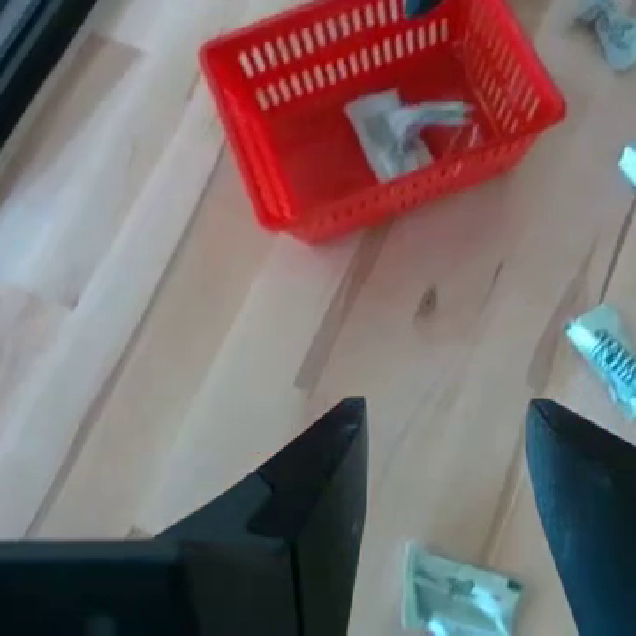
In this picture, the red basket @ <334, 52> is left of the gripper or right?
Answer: Looks like left.
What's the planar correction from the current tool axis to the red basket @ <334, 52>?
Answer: It's 4.5 centimeters to the left and 8.9 centimeters up.
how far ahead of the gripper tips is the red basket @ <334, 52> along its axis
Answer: About 25.0 centimeters, forward only.
